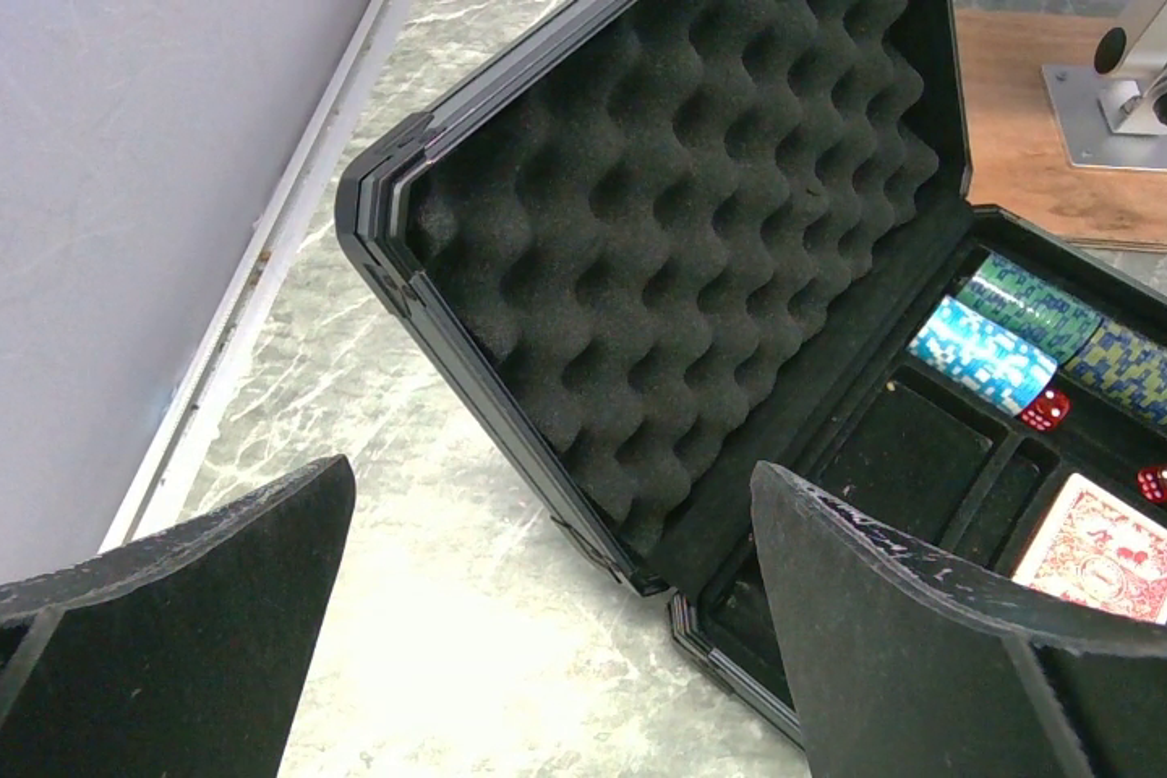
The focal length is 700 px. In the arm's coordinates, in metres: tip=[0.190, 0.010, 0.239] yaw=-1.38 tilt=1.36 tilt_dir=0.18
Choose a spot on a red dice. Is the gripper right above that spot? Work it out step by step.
Red dice: at (1164, 482)
Spot straight below the gripper: (552, 637)
Error right in the picture ≈ 0.321 m
Error up in the picture ≈ 0.076 m
Picture right, in the arm's axes = (cos(yaw), sin(yaw)) = (cos(-1.38), sin(-1.38)) = (0.190, -0.982)
Picture up, in the arm's axes = (-sin(yaw), cos(yaw)) = (0.982, 0.190)
Move = error right × picture right + error up × picture up = 0.321 × (0.190, -0.982) + 0.076 × (0.982, 0.190) = (0.136, -0.301) m
Target = tip + move = (0.190, 0.010) + (0.136, -0.301) = (0.326, -0.291) m
Distance to move = √(0.136² + (-0.301)²) = 0.330 m
Lined up (within 0.02 m)? 0.330 ≥ 0.02, so no
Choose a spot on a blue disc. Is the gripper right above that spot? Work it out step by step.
Blue disc: at (965, 344)
Spot straight below the gripper: (552, 637)
Error right in the picture ≈ 0.223 m
Error up in the picture ≈ 0.149 m
Picture right, in the arm's axes = (cos(yaw), sin(yaw)) = (cos(-1.38), sin(-1.38)) = (0.190, -0.982)
Picture up, in the arm's axes = (-sin(yaw), cos(yaw)) = (0.982, 0.190)
Move = error right × picture right + error up × picture up = 0.223 × (0.190, -0.982) + 0.149 × (0.982, 0.190) = (0.189, -0.191) m
Target = tip + move = (0.190, 0.010) + (0.189, -0.191) = (0.379, -0.181) m
Distance to move = √(0.189² + (-0.191)²) = 0.269 m
Lined up (within 0.02 m)? 0.269 ≥ 0.02, so no
